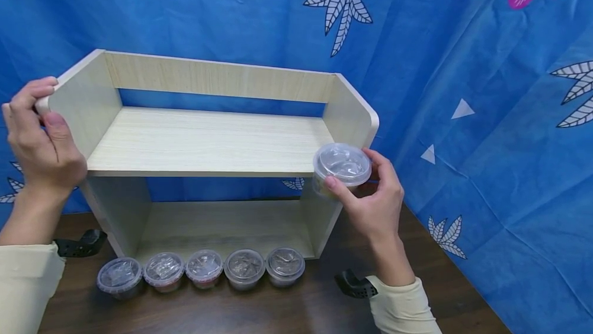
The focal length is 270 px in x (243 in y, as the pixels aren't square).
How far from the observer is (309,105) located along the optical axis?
603 millimetres

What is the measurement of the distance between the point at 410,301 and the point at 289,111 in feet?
1.505

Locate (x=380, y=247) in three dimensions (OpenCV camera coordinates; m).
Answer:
(0.106, 0.113, 0.339)

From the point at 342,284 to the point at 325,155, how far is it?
0.199 metres

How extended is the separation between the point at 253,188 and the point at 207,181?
122mm

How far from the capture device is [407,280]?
0.335m

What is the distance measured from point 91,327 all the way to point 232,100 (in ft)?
1.668

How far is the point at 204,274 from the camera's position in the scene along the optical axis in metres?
0.493

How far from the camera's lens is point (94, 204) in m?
0.395

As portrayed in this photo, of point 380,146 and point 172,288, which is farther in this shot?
point 380,146

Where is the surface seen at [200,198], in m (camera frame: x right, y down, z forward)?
(-0.250, 0.092, 0.705)

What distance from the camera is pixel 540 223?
504mm

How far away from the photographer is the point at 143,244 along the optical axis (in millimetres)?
561

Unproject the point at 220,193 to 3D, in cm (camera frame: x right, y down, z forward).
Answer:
(-20.1, 7.9, 71.5)

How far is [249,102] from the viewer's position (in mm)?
575

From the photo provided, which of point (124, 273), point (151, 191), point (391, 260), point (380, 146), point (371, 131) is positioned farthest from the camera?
point (380, 146)

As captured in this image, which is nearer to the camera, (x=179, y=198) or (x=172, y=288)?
(x=172, y=288)

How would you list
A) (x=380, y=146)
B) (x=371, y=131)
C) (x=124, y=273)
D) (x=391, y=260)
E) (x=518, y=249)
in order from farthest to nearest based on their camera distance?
1. (x=380, y=146)
2. (x=518, y=249)
3. (x=124, y=273)
4. (x=371, y=131)
5. (x=391, y=260)

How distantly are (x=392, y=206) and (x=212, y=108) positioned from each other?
0.401m

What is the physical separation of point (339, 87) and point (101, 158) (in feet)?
1.304

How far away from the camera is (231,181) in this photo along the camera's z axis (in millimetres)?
709

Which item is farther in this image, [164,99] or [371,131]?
[164,99]

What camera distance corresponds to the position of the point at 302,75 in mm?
511
